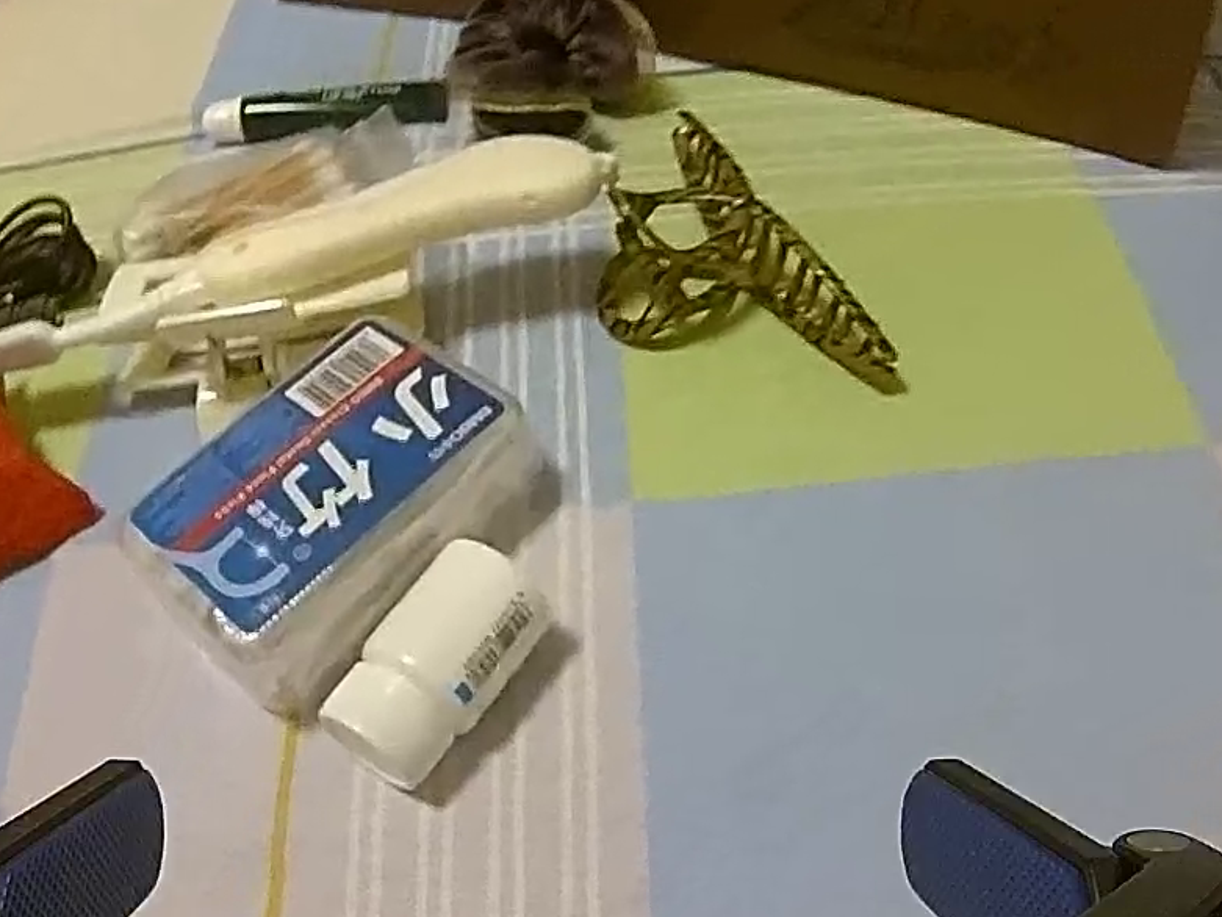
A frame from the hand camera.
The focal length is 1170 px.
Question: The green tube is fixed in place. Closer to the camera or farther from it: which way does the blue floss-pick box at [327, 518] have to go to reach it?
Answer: farther

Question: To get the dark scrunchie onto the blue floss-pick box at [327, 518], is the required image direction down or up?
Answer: down

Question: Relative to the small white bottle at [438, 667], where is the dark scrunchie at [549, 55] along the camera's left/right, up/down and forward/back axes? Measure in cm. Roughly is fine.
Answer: right: 3, up: 17, forward: 12

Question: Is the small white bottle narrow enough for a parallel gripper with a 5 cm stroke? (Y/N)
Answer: Y

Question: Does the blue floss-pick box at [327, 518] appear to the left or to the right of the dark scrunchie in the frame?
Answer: left

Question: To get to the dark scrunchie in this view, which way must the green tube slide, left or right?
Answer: right

